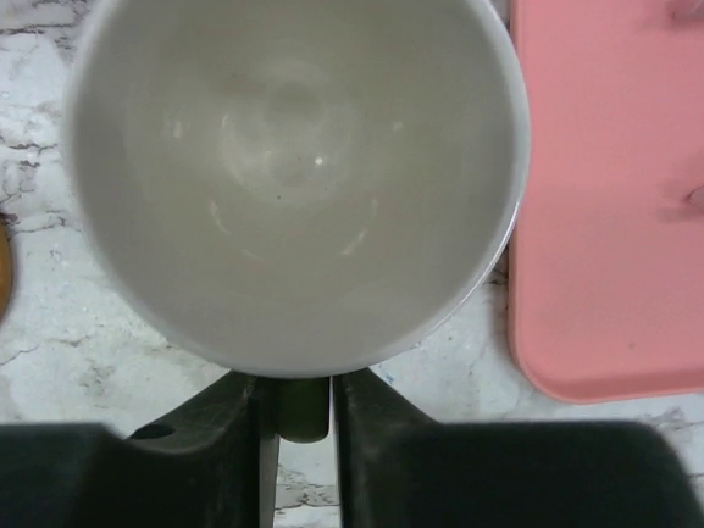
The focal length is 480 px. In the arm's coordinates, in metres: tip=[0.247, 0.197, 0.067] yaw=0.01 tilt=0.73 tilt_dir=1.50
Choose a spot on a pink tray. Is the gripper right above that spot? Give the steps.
Pink tray: pixel (613, 283)
Spot straight below the gripper: (309, 344)
Gap right in the picture ≈ 0.134 m
Gap up in the picture ≈ 0.009 m
Picture right, in the arm's axes = (cos(yaw), sin(yaw)) = (cos(0.01), sin(0.01)) = (1.000, 0.010)
Picture up, in the arm's axes = (-sin(yaw), cos(yaw)) = (-0.010, 1.000)
Move = gap right · picture right + gap up · picture up = 0.134 · (1.000, 0.010) + 0.009 · (-0.010, 1.000) = (0.134, 0.010) m
New position = tip + move = (0.247, 0.197) + (0.134, 0.010) = (0.381, 0.207) m
Distance to move = √(0.134² + 0.010²) = 0.134 m
Lined up (within 0.02 m)? 0.134 ≥ 0.02, so no
